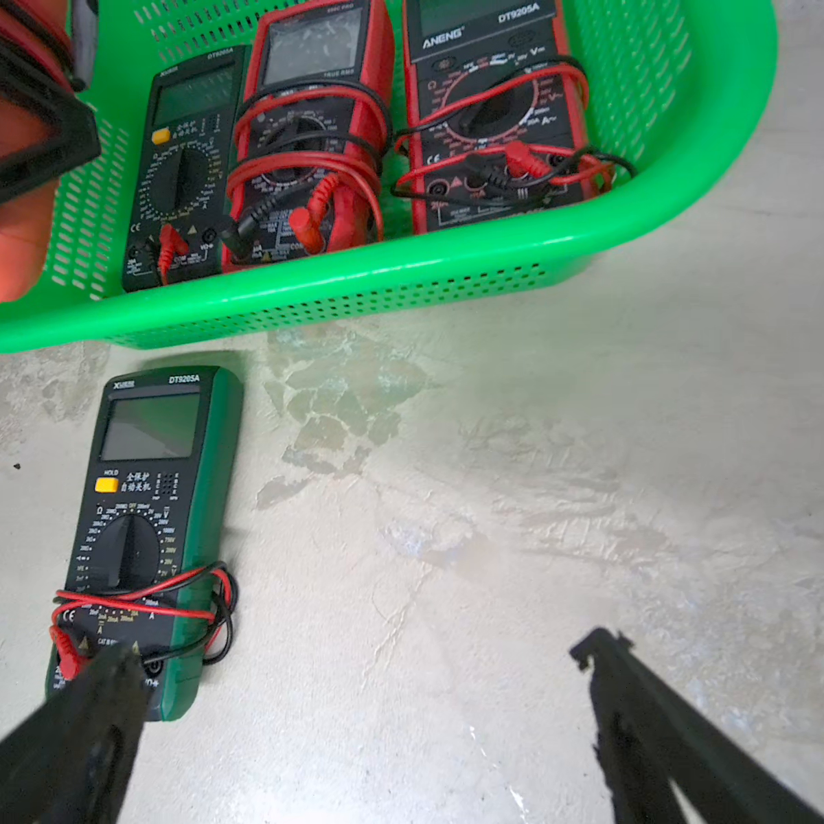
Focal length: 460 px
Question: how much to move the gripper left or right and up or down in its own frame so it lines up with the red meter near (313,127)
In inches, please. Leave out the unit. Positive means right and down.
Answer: [-1.1, -4.1]

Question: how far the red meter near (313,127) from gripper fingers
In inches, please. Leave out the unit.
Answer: 9.7

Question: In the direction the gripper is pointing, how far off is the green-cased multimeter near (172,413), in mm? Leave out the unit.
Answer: 175

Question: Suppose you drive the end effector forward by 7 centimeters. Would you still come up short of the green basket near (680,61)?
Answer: Yes.

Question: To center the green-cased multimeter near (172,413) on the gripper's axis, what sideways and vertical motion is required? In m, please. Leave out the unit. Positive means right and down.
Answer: [-0.112, 0.033]

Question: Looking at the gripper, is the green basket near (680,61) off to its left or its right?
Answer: right

